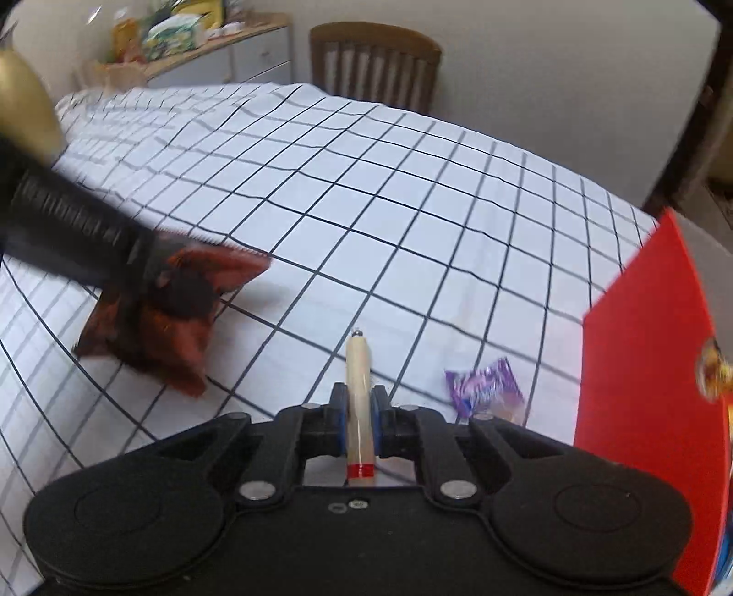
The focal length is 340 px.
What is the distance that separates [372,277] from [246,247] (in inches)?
3.78

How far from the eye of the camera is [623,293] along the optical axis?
0.539 ft

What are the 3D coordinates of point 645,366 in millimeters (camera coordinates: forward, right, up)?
(123, 140, -27)

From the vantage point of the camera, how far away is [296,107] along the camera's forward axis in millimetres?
381

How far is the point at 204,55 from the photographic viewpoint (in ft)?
1.919

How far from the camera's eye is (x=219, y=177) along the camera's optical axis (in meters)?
0.291

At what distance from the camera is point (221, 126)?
35.1 cm

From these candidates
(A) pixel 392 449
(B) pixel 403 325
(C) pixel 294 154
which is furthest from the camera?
(C) pixel 294 154

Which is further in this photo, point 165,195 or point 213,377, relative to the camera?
point 165,195

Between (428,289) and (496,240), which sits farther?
(496,240)

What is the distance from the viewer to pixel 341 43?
81.3cm

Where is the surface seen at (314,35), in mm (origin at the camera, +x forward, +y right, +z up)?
(796, -145, 860)

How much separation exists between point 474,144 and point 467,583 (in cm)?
41.2

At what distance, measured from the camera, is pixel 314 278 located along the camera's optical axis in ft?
0.743

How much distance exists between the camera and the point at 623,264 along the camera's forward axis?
0.853 ft

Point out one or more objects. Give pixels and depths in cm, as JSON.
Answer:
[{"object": "wooden chair", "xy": [376, 64], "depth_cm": 84.2}, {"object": "sideboard", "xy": [220, 51], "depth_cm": 62.2}]

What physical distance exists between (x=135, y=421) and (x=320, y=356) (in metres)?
0.121

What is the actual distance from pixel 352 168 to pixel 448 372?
8.37 inches
